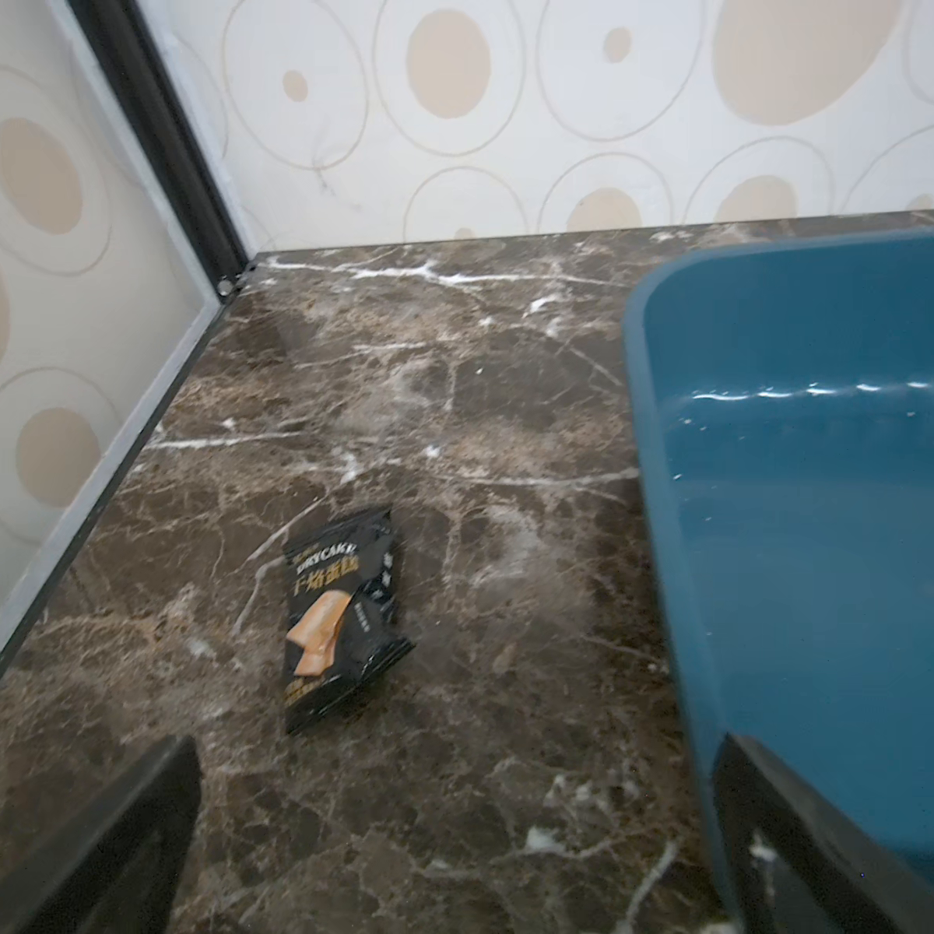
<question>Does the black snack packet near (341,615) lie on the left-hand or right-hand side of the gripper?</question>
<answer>left</answer>
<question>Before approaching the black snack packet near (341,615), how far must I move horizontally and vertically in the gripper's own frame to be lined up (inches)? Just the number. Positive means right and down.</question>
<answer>[-1.7, 1.8]</answer>
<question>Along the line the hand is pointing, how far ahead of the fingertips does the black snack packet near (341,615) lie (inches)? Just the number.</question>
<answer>3.5</answer>
